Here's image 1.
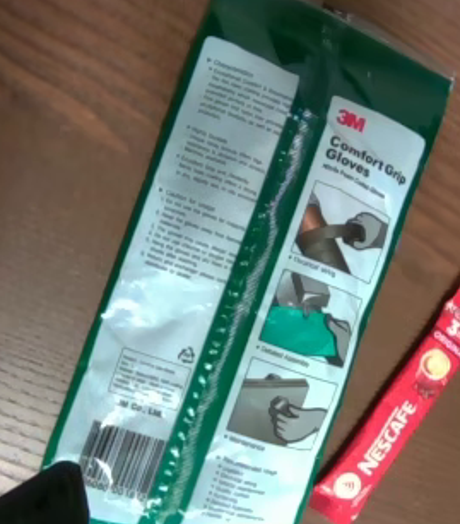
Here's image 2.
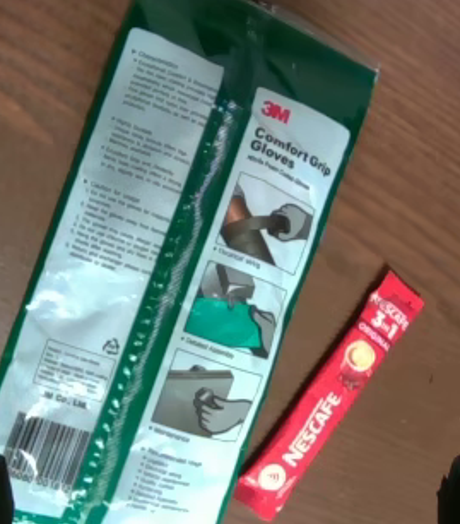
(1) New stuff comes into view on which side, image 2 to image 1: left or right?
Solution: left
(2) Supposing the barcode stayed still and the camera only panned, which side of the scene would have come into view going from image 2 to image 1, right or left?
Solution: left
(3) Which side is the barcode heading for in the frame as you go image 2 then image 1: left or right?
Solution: right
